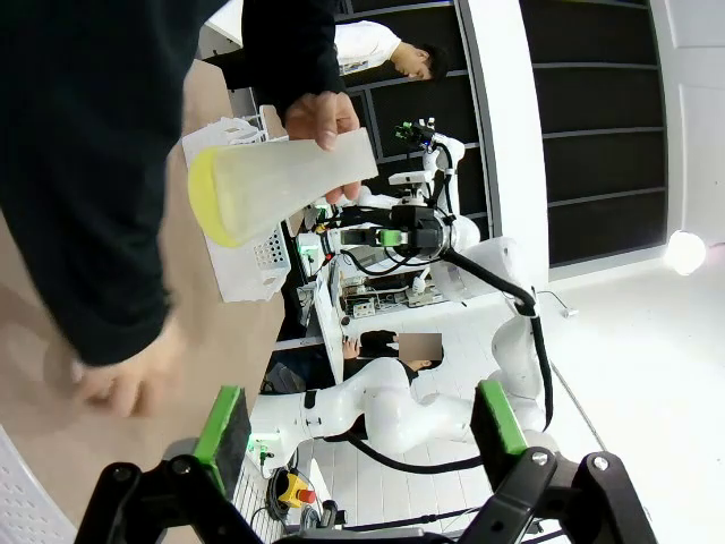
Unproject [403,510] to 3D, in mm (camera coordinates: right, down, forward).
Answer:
(317, 1658, 2612)

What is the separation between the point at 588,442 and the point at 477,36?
12.443 feet

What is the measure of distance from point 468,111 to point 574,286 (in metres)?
2.478

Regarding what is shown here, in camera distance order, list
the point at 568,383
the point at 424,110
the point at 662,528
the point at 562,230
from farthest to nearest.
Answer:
the point at 562,230 → the point at 424,110 → the point at 568,383 → the point at 662,528

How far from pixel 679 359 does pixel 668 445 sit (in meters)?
1.113

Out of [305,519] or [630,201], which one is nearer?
[305,519]

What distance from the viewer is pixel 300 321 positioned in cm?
268.1

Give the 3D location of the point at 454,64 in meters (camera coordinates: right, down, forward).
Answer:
(0.970, -2.191, 3.714)

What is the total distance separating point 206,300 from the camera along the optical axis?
0.563 metres

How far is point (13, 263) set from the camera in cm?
21.9

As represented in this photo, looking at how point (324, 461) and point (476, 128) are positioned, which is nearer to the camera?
point (324, 461)

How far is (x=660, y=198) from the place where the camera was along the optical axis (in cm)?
438.1

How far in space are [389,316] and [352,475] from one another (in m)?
2.253

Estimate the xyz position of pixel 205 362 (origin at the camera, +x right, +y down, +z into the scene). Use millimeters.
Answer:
(-208, 112, 521)

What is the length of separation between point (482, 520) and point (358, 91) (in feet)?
14.052

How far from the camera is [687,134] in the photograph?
3.649 metres

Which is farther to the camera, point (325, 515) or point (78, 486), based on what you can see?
point (325, 515)

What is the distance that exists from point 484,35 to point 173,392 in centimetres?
416.9

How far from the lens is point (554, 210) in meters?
4.406

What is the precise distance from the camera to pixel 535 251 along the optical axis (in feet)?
14.848

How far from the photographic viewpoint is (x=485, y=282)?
0.728 meters

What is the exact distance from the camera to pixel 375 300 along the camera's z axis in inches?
202.42

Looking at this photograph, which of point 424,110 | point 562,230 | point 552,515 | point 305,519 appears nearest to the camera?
point 552,515
